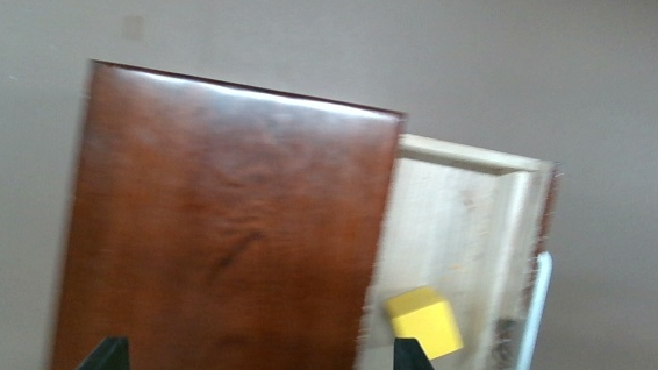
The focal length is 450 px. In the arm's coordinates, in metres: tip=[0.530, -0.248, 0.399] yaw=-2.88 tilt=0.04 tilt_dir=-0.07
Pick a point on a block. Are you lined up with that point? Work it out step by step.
Block: pixel (421, 314)
Where the gripper would land: (286, 239)
Error right in the picture ≈ 0.119 m
Error up in the picture ≈ -0.081 m
Picture right, in the arm's axes = (cos(yaw), sin(yaw)) = (cos(-2.88), sin(-2.88)) = (-0.966, -0.259)
Picture up, in the arm's axes = (-sin(yaw), cos(yaw)) = (0.259, -0.966)
Move = error right × picture right + error up × picture up = 0.119 × (-0.966, -0.259) + (-0.081) × (0.259, -0.966) = (-0.136, 0.047) m
New position = tip + move = (0.530, -0.248) + (-0.136, 0.047) = (0.394, -0.201) m
Length of the move = √((-0.136)² + 0.047²) = 0.144 m
Lined up (within 0.02 m)? 0.144 ≥ 0.02, so no
